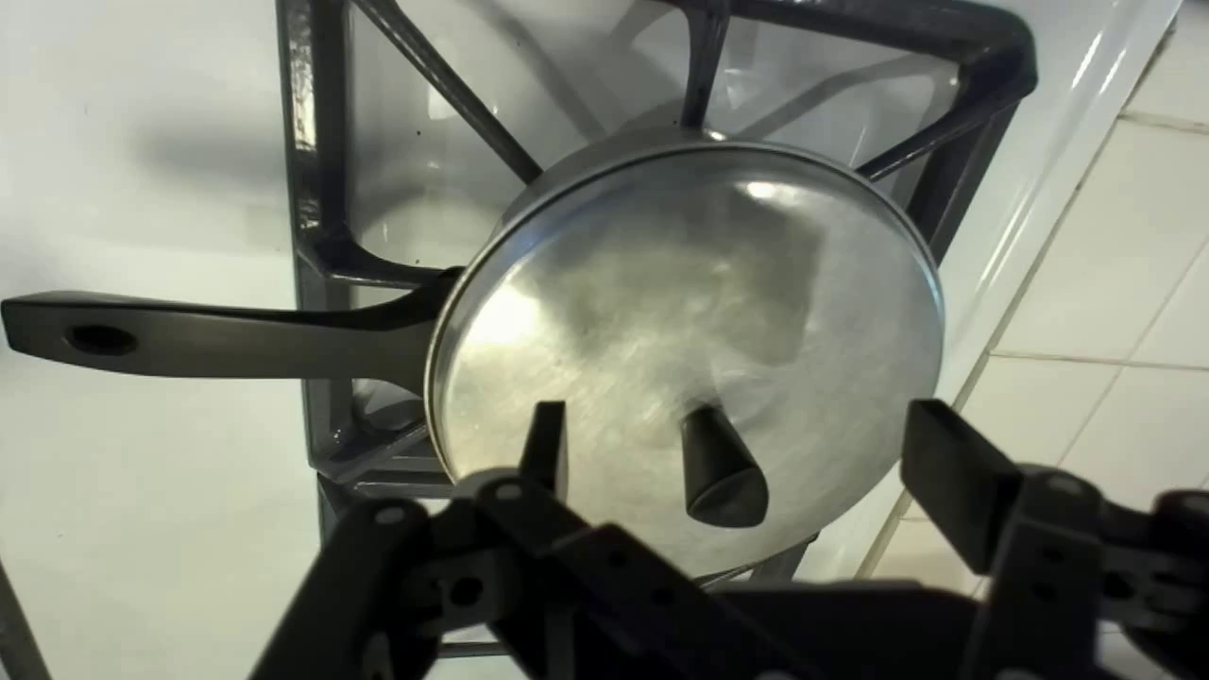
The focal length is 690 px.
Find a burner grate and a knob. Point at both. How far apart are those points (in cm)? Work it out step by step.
Burner grate: at (326, 142), depth ≈ 24.4 cm
Knob: at (723, 467), depth ≈ 18.3 cm
Difference across the image ≈ 16.6 cm
Depth difference = 24.4 − 18.3 = 6.1 cm
Distance = √(difference across the image² + depth difference²) = √(16.6² + 6.1²) = 17.7 cm
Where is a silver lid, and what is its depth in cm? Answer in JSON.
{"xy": [674, 345], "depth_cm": 19.3}
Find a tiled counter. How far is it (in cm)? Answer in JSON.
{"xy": [1106, 264], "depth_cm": 32.4}
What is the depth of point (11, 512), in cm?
31.7
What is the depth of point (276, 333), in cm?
19.4
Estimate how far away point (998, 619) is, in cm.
7.9
